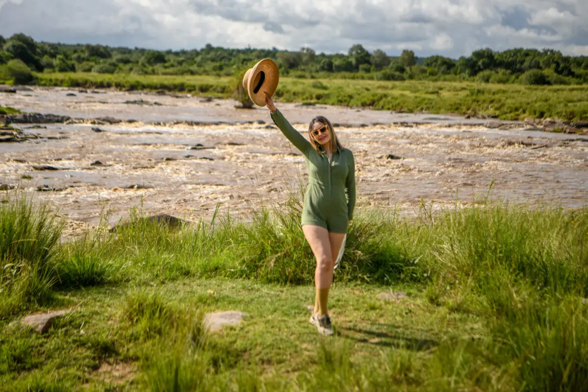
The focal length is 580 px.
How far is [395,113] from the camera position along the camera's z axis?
38.0 meters

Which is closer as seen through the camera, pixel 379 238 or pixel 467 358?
pixel 467 358

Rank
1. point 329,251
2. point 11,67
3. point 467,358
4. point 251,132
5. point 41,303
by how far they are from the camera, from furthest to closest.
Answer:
1. point 11,67
2. point 251,132
3. point 41,303
4. point 329,251
5. point 467,358

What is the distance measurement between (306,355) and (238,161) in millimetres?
15300

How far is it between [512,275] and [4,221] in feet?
16.9

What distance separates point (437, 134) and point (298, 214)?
21415 millimetres

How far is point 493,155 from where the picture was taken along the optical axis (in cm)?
2133

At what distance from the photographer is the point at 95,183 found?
1511cm

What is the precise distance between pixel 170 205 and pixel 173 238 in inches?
202

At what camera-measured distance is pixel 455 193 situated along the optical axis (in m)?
14.7

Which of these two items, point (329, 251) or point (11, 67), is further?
point (11, 67)

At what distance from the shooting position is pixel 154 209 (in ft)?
41.5

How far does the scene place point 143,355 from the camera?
13.9 feet

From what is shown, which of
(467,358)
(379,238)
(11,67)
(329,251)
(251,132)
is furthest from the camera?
(11,67)

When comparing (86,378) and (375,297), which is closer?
(86,378)

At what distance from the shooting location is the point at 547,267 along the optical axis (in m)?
5.80

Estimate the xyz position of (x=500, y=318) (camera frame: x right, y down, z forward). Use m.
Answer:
(1.62, 0.97, 4.55)

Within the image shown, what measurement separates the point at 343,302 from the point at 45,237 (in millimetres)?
3314

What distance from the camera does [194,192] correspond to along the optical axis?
47.9ft

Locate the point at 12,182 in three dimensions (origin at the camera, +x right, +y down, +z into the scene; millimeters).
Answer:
(-7039, -349, 14484)

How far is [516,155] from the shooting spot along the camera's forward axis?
21188 mm

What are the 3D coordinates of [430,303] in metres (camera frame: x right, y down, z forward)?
(1.29, 1.01, 5.45)

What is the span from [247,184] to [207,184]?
3.54 ft
